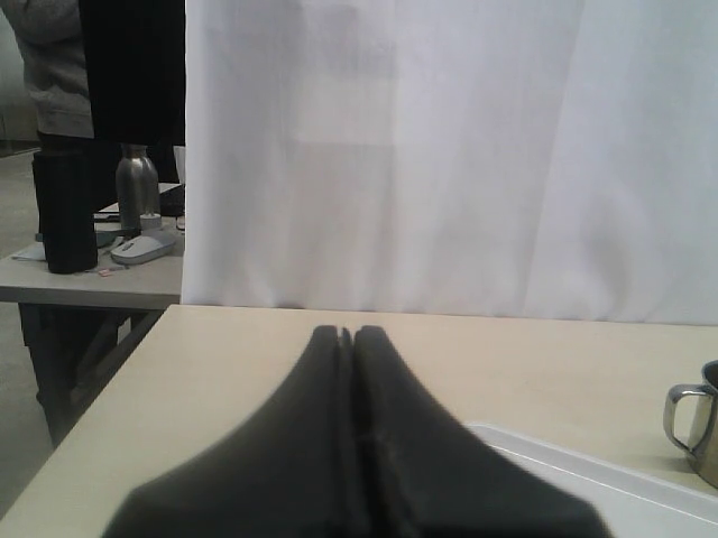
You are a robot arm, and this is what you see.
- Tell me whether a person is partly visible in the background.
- Yes, at the upper left
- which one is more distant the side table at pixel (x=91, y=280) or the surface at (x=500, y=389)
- The side table at pixel (x=91, y=280)
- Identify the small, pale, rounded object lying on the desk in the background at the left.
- It is a computer mouse.
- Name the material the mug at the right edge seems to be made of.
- Shiny metal, likely steel
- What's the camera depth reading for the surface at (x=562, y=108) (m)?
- ~0.616 m
